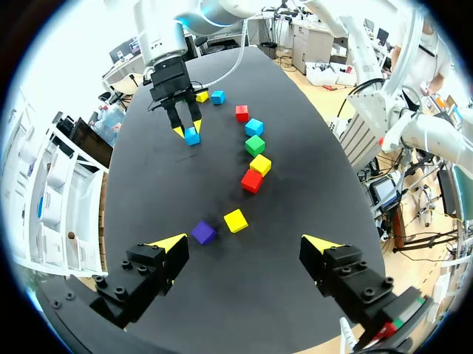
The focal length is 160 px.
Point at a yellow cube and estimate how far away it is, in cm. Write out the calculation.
Position in the image: (235, 220)
Endpoints: (227, 225), (243, 217)
Size in pixels = √((243 - 227)² + (225 - 217)²) = 18 px
Actual size ≈ 3.0 cm
Depth = focal length · actual size / size in pixels = 160 · 3.0 / 18 = 26.7 cm
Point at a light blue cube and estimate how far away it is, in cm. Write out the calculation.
Position in the image: (255, 127)
Endpoints: (244, 127), (263, 127)
Size in pixels = 263 - 244 = 19 px
Actual size ≈ 4.2 cm
Depth = focal length · actual size / size in pixels = 160 · 4.2 / 19 = 35.4 cm
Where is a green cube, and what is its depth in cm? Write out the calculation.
Position in the image: (255, 144)
Endpoints: (247, 150), (263, 140)
Size in pixels = √((263 - 247)² + (150 - 140)²) = 19 px
Actual size ≈ 4.0 cm
Depth = focal length · actual size / size in pixels = 160 · 4.0 / 19 = 33.7 cm
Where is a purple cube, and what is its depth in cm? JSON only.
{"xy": [202, 231], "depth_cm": 25.4}
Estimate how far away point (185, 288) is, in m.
0.236
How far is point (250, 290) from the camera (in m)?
0.228
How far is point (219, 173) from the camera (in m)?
0.328
